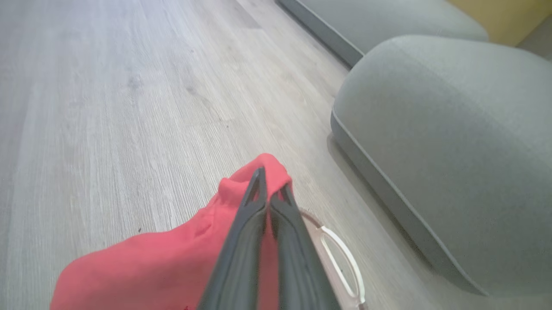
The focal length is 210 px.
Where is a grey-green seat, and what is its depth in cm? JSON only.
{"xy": [453, 129], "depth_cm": 38.1}
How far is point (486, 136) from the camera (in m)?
0.35
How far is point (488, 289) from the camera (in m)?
0.38
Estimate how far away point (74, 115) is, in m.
0.55
